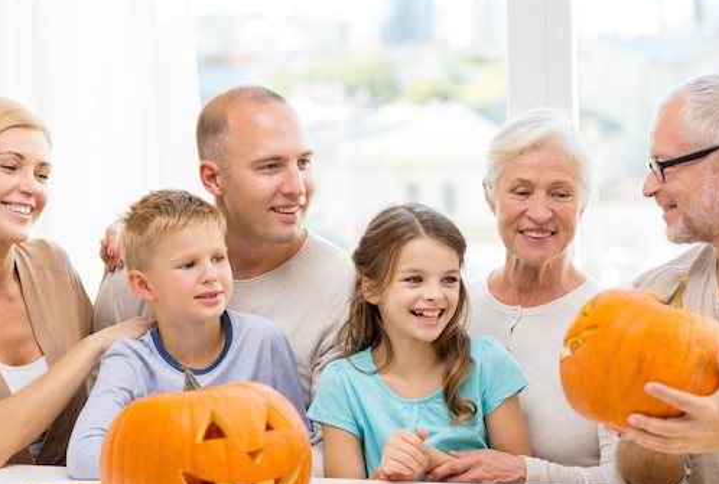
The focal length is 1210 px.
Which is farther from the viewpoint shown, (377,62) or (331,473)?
(377,62)

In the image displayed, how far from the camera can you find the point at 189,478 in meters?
1.70

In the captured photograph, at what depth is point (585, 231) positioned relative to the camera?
3.25 m

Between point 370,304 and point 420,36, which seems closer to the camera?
point 370,304

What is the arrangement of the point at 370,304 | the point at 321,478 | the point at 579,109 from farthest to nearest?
the point at 579,109 > the point at 370,304 > the point at 321,478

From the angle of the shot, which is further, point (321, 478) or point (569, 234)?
point (569, 234)

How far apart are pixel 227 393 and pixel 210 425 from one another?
0.05 m

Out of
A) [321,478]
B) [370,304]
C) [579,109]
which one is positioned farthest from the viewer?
[579,109]

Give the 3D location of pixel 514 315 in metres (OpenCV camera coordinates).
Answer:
(0.33, 0.16, 2.57)

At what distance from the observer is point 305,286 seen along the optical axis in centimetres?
269

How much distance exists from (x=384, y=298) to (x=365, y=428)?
0.84ft

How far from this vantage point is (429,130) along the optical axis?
3414 millimetres

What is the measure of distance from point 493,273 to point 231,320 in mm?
637

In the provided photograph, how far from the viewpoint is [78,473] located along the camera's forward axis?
2102mm

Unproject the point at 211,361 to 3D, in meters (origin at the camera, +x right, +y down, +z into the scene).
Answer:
(-0.29, 0.24, 2.37)

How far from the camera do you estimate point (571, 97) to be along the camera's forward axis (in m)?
3.12

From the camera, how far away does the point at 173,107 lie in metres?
3.31

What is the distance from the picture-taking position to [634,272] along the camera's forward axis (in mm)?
3290

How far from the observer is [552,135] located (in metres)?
2.52

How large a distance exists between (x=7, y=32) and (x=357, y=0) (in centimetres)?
100

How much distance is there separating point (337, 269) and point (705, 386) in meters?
1.14

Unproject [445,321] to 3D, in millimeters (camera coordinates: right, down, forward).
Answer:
(165, 153, 2324)

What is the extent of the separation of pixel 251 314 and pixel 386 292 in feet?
1.39
